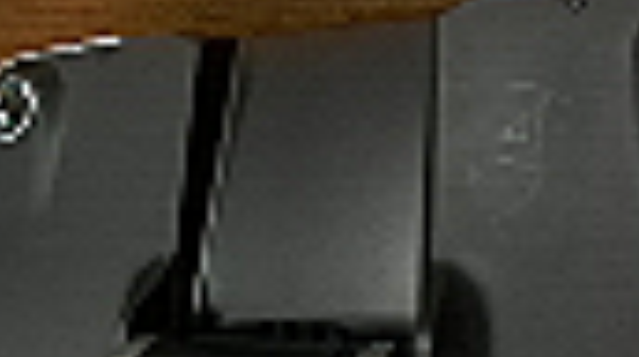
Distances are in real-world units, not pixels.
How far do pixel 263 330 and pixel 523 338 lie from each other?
186mm

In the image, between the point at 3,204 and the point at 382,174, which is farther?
the point at 3,204

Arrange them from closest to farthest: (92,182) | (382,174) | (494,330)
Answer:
1. (494,330)
2. (382,174)
3. (92,182)

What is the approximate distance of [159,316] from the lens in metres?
0.492

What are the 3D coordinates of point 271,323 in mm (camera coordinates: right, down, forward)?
(-34, 105, 483)

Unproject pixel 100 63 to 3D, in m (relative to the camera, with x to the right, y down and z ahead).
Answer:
(-0.180, -0.095, 0.573)

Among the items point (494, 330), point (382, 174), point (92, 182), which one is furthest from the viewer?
point (92, 182)

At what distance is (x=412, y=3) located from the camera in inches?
27.90

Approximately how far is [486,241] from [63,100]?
0.372 meters

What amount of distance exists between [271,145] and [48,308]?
0.213 metres

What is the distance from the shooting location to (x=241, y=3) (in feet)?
2.604

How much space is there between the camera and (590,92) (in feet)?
1.349

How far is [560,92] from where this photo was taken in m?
0.418

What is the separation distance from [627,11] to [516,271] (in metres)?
0.178

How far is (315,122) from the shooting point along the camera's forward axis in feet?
1.729

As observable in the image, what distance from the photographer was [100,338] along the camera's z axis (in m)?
0.499

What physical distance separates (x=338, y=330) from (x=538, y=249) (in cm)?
14.7

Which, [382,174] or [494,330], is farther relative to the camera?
[382,174]

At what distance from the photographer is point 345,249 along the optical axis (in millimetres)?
479

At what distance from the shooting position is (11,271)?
1.831ft

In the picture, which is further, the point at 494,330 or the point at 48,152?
the point at 48,152

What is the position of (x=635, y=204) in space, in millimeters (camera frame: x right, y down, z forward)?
(188, 16, 389)

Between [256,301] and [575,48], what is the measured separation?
281 mm
